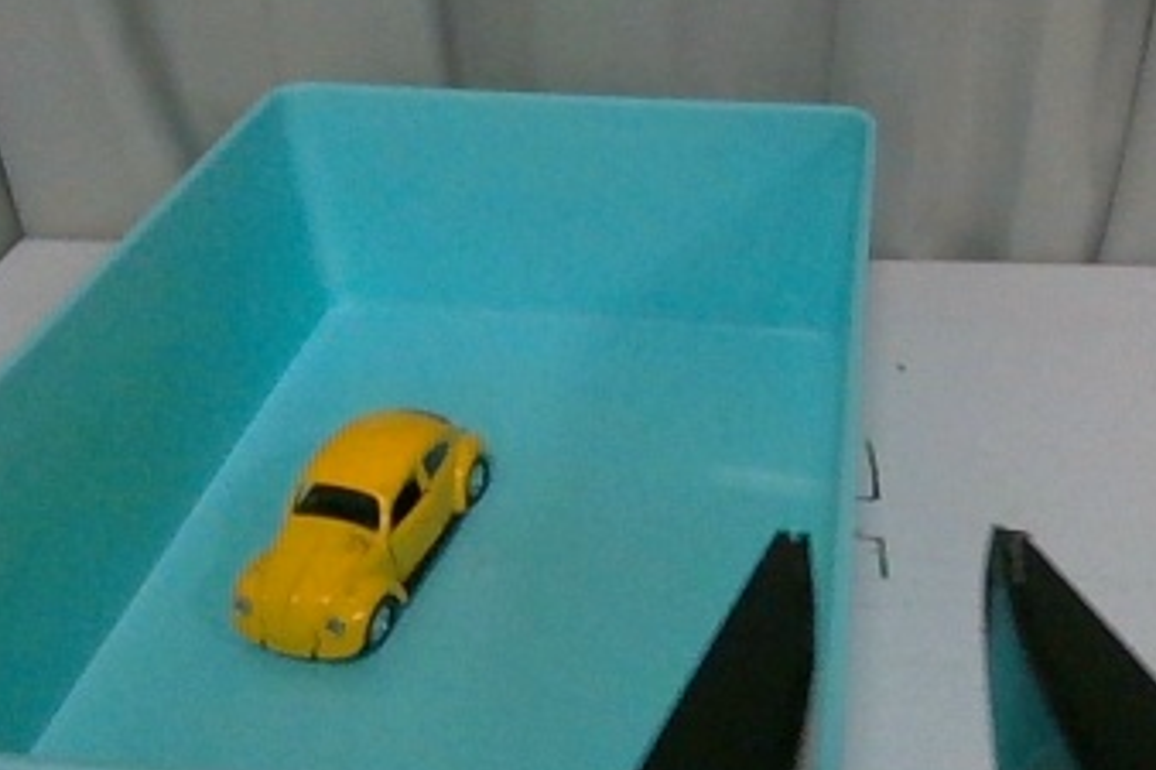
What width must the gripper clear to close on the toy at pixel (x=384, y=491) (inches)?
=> 1.8 in
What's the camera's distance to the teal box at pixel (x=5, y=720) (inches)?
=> 14.6 in
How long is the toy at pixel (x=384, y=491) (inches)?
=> 3.4 in
